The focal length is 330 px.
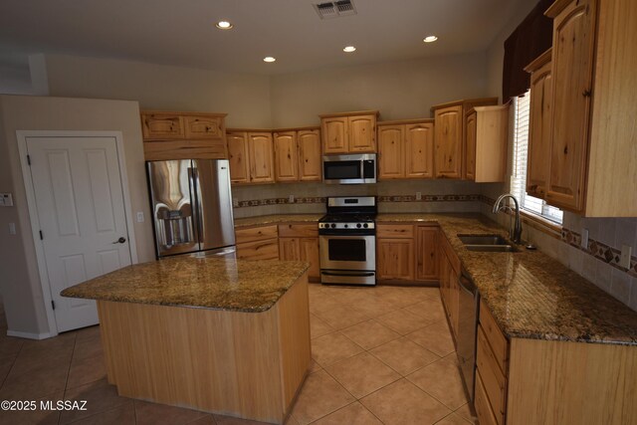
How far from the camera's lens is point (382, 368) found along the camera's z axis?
266 cm

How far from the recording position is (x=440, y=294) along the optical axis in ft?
13.1

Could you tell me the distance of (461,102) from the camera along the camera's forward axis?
3867 millimetres

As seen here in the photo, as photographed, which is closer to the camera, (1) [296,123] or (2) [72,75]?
(2) [72,75]

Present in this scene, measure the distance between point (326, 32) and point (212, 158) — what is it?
1997mm

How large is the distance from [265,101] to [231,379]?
4.12 m

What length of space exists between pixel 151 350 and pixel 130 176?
226cm

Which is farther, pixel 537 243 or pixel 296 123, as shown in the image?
pixel 296 123

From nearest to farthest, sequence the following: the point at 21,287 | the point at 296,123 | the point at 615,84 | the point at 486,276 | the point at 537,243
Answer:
the point at 615,84 < the point at 486,276 < the point at 537,243 < the point at 21,287 < the point at 296,123

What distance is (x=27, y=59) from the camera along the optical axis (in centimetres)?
381

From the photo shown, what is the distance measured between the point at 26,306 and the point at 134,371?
6.77 feet

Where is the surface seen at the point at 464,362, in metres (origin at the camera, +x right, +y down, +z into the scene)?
(1.05, 1.08, 2.37)

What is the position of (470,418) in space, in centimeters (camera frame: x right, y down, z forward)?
(97, 132, 211)

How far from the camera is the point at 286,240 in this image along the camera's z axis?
15.4 ft

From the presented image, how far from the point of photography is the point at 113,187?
3.65m

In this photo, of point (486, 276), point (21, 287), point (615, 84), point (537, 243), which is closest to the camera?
point (615, 84)

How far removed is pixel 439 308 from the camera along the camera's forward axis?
146 inches

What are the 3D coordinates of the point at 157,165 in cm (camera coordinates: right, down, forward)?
(-181, -53, 372)

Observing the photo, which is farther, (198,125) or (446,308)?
(198,125)

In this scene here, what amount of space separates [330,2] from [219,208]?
2518 mm

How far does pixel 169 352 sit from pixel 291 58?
11.9ft

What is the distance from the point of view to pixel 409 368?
2641mm

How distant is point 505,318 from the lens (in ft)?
4.91
